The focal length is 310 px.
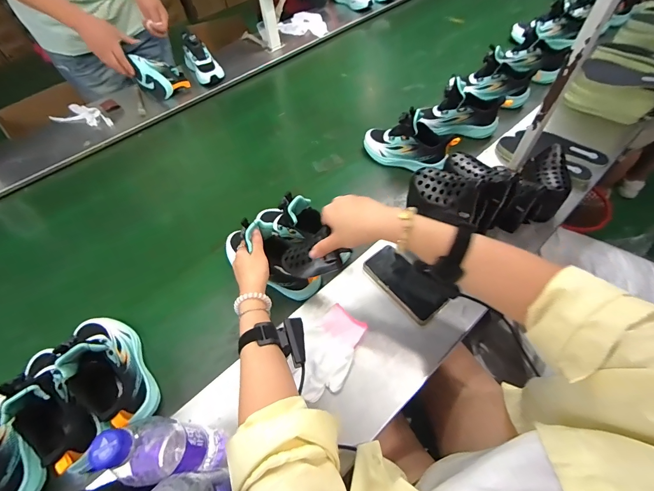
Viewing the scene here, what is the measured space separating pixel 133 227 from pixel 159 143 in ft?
0.974

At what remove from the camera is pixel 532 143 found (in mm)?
702

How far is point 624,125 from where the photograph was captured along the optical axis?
0.901m

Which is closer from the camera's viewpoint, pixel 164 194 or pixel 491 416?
pixel 491 416

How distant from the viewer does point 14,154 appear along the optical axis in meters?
0.905

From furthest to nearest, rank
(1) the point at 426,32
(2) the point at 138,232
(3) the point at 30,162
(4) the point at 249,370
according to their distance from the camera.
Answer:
1. (1) the point at 426,32
2. (3) the point at 30,162
3. (2) the point at 138,232
4. (4) the point at 249,370

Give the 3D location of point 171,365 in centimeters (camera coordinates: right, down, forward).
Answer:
(-28.5, 22.1, 57.5)

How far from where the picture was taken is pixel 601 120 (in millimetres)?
921

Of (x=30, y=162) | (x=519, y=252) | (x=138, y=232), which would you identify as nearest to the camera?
(x=519, y=252)

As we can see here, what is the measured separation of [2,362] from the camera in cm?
60.2

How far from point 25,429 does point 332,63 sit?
4.365 feet

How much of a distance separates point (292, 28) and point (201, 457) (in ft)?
4.692

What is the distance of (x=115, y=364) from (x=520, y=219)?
2.556 ft

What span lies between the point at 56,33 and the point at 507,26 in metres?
1.681

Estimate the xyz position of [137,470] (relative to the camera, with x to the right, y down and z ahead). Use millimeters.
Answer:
(-218, 259, 361)

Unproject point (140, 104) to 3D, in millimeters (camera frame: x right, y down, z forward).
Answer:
(-589, -445, 991)

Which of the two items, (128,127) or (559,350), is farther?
(128,127)

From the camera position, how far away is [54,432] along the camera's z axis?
0.463 meters

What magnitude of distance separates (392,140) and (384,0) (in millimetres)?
1035

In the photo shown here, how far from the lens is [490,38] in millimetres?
1248

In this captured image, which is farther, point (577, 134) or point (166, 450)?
point (577, 134)

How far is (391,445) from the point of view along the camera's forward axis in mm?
516

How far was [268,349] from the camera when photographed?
427 mm
